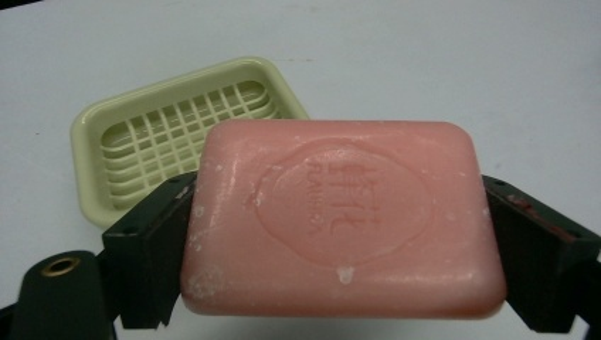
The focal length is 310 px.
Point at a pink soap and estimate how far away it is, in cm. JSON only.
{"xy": [340, 228], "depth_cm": 6.4}
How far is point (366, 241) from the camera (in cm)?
6.3
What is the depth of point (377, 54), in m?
0.247
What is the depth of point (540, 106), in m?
0.220
